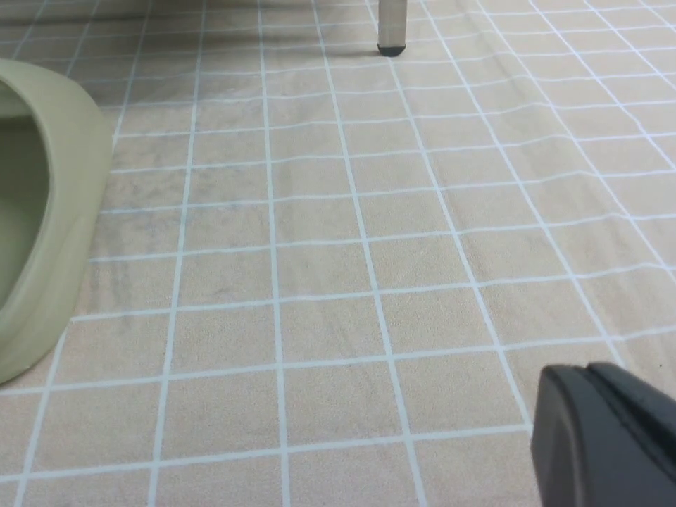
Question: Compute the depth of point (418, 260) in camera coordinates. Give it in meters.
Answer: 0.327 meters

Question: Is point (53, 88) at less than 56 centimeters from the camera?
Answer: Yep

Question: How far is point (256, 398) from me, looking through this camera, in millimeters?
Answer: 265 millimeters

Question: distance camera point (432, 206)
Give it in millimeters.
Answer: 360 millimeters

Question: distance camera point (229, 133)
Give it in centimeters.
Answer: 41.7 centimeters

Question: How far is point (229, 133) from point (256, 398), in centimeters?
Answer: 20.9 centimeters

